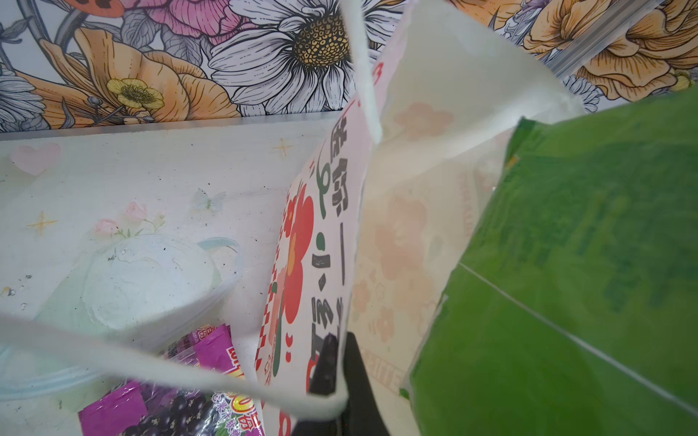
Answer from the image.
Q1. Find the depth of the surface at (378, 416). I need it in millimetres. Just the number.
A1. 61

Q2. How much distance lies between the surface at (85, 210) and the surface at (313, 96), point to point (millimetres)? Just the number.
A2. 377

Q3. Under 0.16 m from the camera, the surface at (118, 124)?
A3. no

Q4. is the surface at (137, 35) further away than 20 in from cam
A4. no

